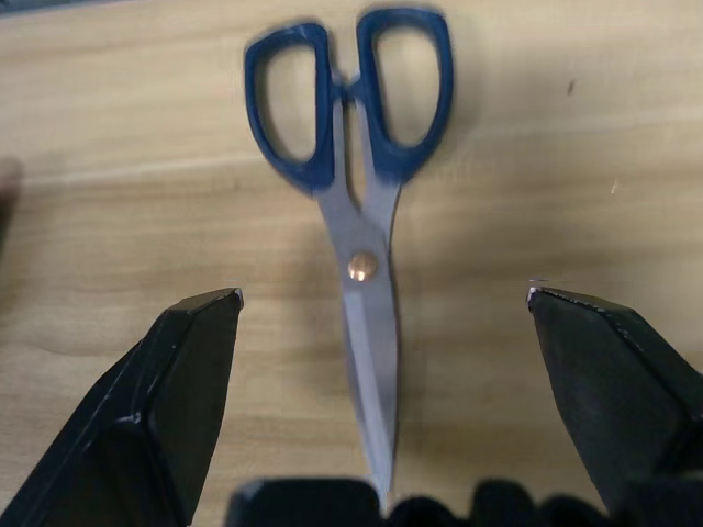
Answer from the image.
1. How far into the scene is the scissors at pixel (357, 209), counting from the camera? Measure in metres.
About 0.155 metres.
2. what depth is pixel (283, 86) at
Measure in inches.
About 6.9 inches.
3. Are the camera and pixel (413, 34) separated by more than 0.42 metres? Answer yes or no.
No.
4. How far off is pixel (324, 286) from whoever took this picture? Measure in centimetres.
About 15.4 centimetres.
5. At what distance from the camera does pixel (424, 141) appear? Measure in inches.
About 6.0 inches.
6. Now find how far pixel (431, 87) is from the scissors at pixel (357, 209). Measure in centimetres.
About 5.7 centimetres.
